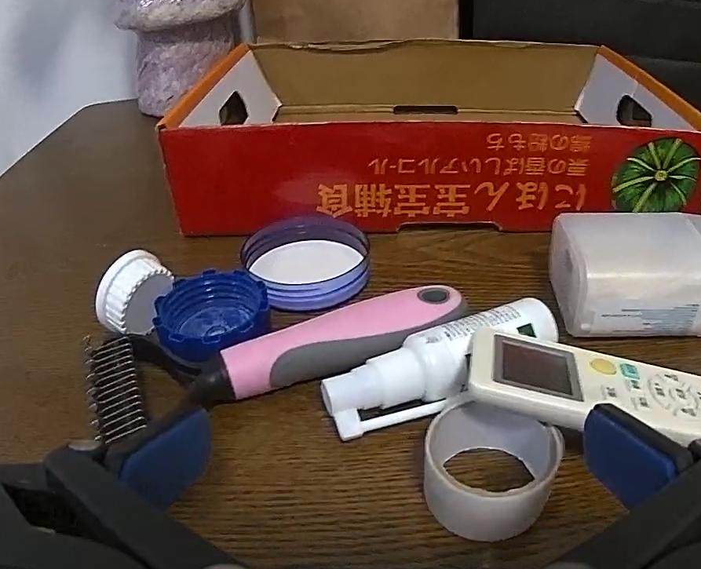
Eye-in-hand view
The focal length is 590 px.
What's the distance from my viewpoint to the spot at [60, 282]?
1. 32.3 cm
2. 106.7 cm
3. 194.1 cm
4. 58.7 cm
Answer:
1.
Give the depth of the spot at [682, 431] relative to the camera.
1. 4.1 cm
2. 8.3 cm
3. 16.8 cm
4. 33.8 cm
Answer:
3.
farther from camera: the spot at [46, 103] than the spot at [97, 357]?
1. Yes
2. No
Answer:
1.
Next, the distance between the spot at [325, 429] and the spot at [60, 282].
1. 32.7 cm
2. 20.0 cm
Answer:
2.
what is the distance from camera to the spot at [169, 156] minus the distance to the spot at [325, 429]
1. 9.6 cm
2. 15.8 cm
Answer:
1.
